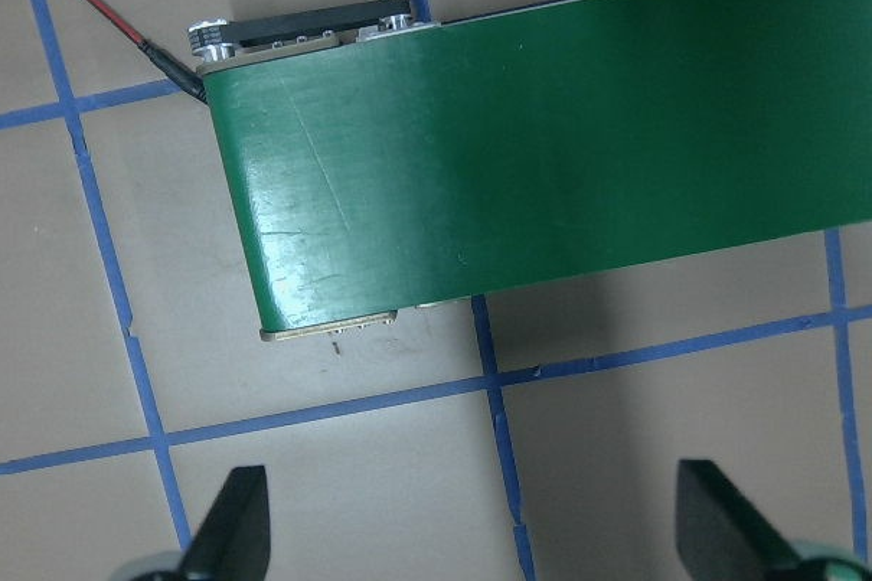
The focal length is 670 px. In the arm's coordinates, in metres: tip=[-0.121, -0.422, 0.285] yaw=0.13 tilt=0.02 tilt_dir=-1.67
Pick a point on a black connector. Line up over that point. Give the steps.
Black connector: at (175, 69)
Spot straight below the gripper: (440, 288)
Error right in the picture: about -0.167 m
Error up in the picture: about 0.132 m
Picture right, in the arm's axes = (cos(yaw), sin(yaw)) = (cos(0.13), sin(0.13)) = (0.992, 0.130)
Picture up, in the arm's axes = (-sin(yaw), cos(yaw)) = (-0.130, 0.992)
Move = error right * picture right + error up * picture up = -0.167 * (0.992, 0.130) + 0.132 * (-0.130, 0.992) = (-0.183, 0.109) m
Target = tip + move = (-0.121, -0.422) + (-0.183, 0.109) = (-0.304, -0.313) m
Length of the move = sqrt((-0.183)^2 + 0.109^2) = 0.213 m
Already lined up (within 0.02 m)? 0.213 >= 0.02, so no
